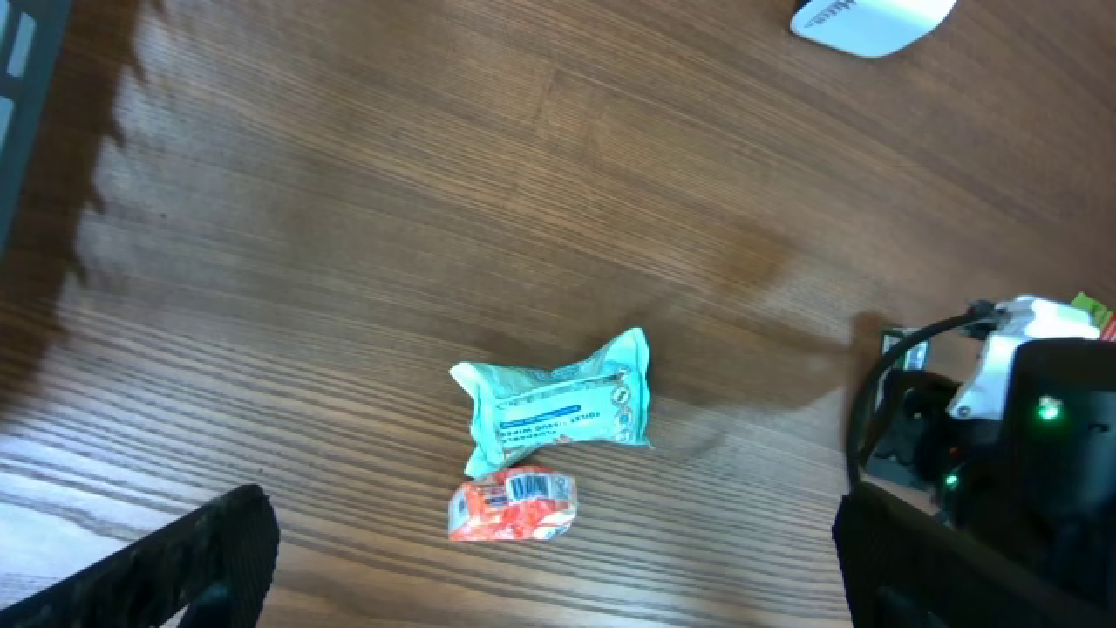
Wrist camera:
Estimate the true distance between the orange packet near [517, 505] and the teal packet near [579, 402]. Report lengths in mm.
Estimated: 70 mm.
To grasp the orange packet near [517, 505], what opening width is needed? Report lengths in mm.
It's about 41 mm across.
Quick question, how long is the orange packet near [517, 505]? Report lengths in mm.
Roughly 74 mm at its longest.
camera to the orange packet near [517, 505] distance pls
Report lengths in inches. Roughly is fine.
It's roughly 13 in from the lens.
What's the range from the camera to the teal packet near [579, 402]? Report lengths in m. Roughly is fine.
Depth: 0.34 m.
